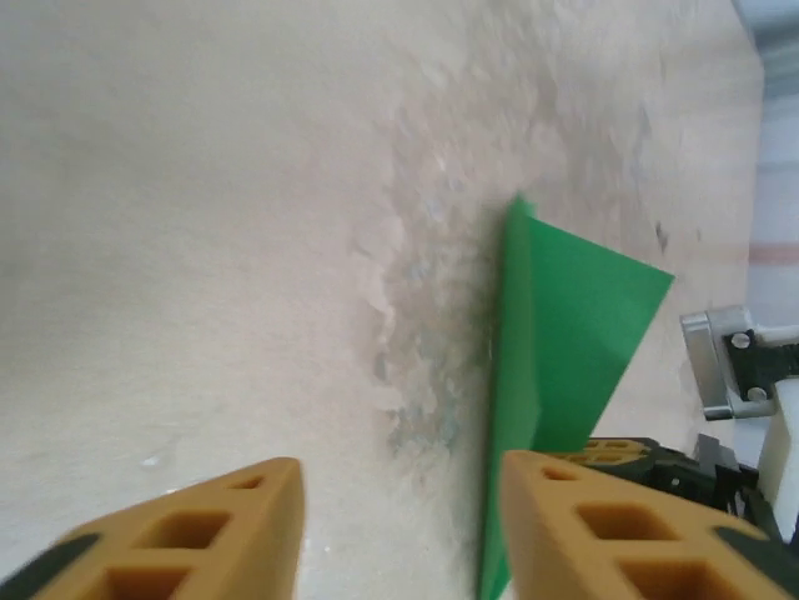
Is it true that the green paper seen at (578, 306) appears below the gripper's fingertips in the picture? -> No
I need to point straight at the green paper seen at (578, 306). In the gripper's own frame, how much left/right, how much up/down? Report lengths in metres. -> Right by 0.079 meters / down by 0.025 meters
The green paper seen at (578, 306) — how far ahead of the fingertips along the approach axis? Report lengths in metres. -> Approx. 0.120 meters
